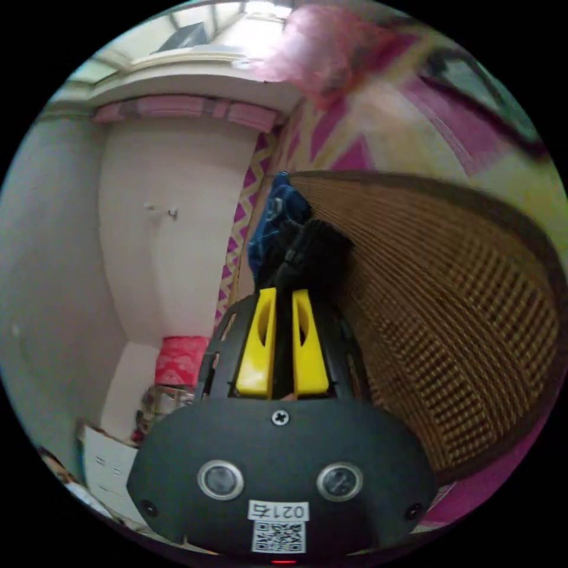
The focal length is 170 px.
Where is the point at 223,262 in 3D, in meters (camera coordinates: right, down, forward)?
(-0.931, -0.368, 2.394)

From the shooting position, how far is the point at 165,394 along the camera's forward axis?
2407 millimetres

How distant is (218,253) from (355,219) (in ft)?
7.78

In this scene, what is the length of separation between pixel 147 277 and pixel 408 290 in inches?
125.34

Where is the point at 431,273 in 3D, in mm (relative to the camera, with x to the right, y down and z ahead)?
(125, -13, 111)

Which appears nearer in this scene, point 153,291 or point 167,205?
point 167,205

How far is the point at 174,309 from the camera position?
8.830 feet

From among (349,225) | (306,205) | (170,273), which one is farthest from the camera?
(170,273)

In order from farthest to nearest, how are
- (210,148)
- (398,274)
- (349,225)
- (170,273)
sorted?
(170,273) > (210,148) > (349,225) > (398,274)

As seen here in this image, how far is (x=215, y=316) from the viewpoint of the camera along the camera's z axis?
2.95 meters

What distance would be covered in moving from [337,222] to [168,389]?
12.680 ft

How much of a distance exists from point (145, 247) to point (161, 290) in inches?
31.28

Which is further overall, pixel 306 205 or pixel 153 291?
pixel 153 291

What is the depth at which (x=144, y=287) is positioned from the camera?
2.30 meters

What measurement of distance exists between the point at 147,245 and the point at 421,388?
115.28 inches

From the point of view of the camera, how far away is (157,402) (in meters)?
2.22

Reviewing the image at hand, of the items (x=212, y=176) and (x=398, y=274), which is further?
(x=212, y=176)

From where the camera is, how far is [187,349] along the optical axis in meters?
2.94

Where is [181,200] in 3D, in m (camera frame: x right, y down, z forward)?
(-1.323, -1.104, 1.735)

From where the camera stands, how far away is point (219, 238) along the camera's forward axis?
7.116 ft

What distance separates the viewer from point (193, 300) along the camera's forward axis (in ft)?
8.80

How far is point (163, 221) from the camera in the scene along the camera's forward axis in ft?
5.96

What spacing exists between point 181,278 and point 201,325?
1.10 m
